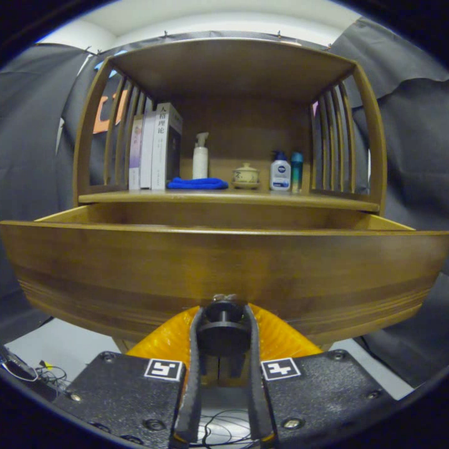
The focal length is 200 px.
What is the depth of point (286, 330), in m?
0.096
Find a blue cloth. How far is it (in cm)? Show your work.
Pixel: (209, 183)
Edges: (168, 183), (227, 184)
Span in pixels = √((227 − 168)² + (184 − 183)²) = 59 px
Actual span ≈ 14.5 cm
Depth = focal length × actual span / span in pixels = 200 × 14.5 / 59 = 49.2 cm
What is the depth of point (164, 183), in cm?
46.5
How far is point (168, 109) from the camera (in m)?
0.406
